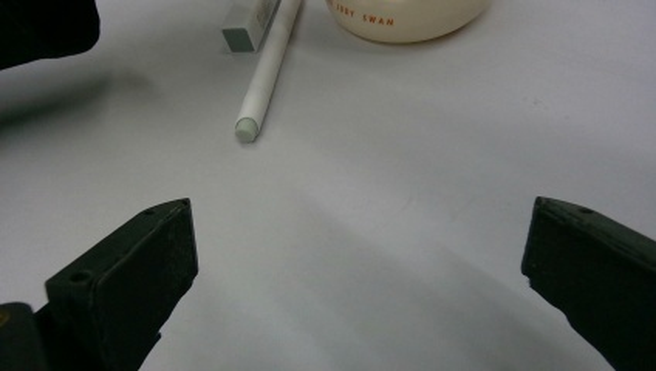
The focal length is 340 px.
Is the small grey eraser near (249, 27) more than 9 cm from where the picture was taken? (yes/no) yes
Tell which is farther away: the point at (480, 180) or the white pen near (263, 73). white pen near (263, 73)
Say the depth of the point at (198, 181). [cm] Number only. 16.7
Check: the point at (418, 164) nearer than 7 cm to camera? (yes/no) no
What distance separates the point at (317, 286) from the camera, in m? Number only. 0.128
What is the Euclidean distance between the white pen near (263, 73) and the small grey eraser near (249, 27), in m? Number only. 0.041
